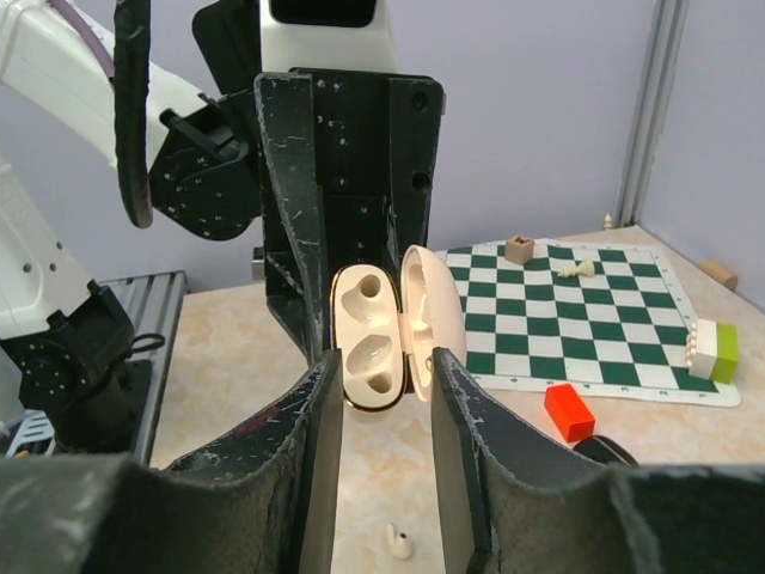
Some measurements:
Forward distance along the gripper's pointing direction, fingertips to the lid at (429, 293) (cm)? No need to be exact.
2 cm
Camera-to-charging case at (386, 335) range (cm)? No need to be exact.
16 cm
